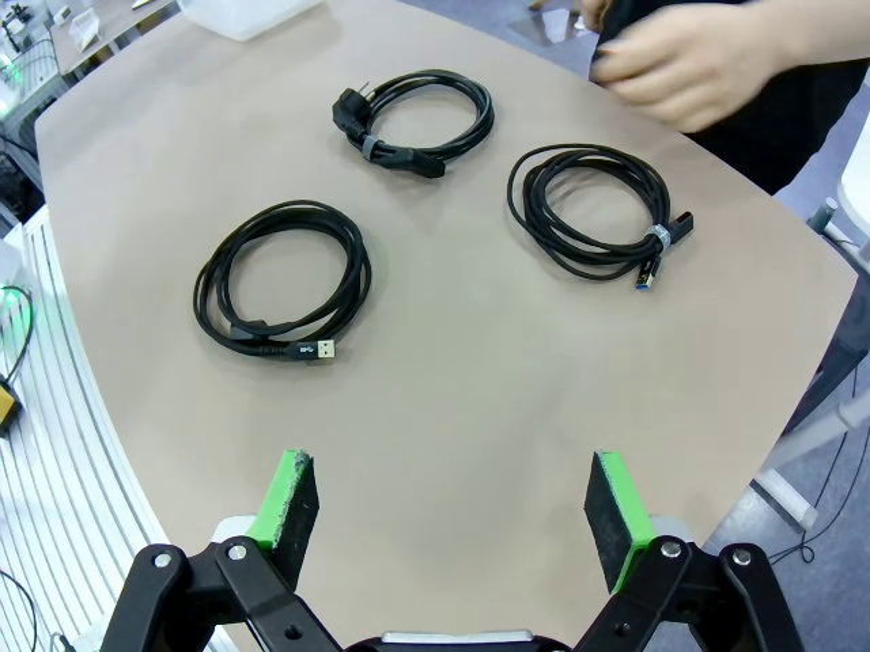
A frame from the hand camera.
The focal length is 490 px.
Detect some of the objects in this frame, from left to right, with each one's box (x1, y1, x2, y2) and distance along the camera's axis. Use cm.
- coiled black power cord: [193, 200, 371, 360]; 36.7 cm
- coiled black power cord: [333, 69, 495, 178]; 45.3 cm
- coiled black power cord: [507, 144, 693, 289]; 36.8 cm

